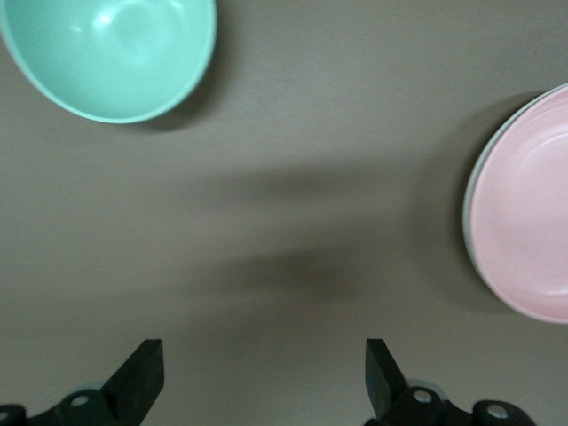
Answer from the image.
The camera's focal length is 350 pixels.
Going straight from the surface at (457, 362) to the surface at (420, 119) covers 24.0 cm.
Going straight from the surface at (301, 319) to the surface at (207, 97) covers 21.5 cm.
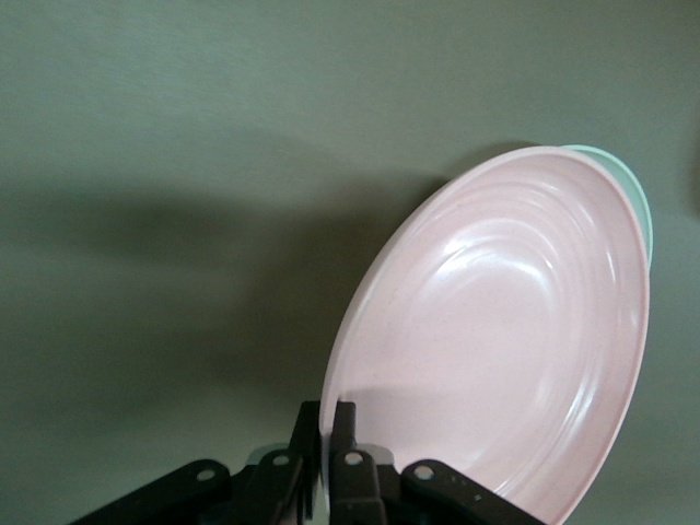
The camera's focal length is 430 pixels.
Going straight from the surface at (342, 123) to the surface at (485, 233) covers 10.2 cm.
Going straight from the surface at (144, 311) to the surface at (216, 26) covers 14.5 cm.
